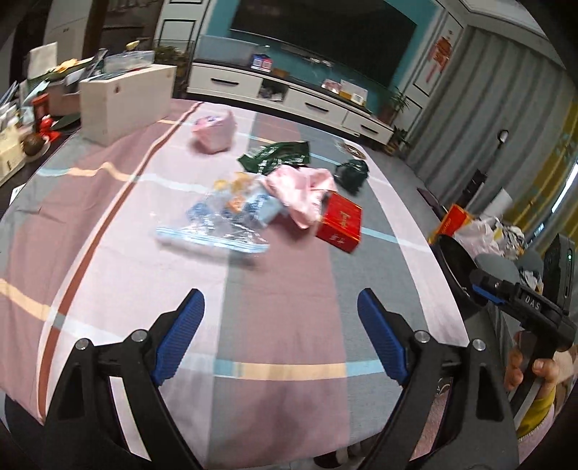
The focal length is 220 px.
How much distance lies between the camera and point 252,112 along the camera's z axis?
0.548 m

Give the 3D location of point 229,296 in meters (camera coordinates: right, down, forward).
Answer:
(-0.047, 0.060, 0.199)

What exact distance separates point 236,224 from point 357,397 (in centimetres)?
21.9

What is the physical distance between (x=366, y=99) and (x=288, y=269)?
246.5 cm

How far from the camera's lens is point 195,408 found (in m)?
0.121

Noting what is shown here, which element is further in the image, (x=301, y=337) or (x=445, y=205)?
(x=445, y=205)

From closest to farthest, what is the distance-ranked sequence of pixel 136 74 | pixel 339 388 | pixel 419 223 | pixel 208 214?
1. pixel 339 388
2. pixel 208 214
3. pixel 136 74
4. pixel 419 223

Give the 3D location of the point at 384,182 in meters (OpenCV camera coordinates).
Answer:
(0.272, -0.130, 0.524)

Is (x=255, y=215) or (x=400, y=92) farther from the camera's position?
(x=400, y=92)

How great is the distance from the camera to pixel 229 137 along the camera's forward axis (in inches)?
13.78

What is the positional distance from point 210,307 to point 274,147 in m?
0.271

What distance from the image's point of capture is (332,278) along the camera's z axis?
25.5 cm

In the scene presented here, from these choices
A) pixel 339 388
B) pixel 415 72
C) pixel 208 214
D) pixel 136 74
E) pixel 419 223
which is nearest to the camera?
pixel 339 388

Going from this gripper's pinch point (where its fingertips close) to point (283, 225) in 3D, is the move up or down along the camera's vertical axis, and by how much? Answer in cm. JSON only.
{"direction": "up", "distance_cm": 4.4}

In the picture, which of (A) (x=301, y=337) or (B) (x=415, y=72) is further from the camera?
(B) (x=415, y=72)

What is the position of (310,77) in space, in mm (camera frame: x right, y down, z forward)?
(296, -1501, 1763)

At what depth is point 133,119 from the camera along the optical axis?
29.9 centimetres

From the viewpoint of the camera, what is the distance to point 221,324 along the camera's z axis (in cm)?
17.8

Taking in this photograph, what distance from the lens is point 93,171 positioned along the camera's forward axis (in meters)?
0.228

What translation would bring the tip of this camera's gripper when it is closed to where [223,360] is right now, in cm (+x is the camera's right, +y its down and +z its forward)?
(-4.6, 7.0, 2.6)

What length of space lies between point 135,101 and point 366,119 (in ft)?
7.062

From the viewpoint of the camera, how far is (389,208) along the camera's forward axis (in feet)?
1.416

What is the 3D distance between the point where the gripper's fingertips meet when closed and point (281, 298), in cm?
9.1

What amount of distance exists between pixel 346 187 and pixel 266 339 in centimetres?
32.0

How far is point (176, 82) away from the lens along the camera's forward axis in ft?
4.149

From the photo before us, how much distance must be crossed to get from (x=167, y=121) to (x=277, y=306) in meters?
0.423

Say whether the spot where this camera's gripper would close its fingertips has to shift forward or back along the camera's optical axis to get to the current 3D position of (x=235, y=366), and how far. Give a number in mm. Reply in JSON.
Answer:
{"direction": "forward", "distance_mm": 26}
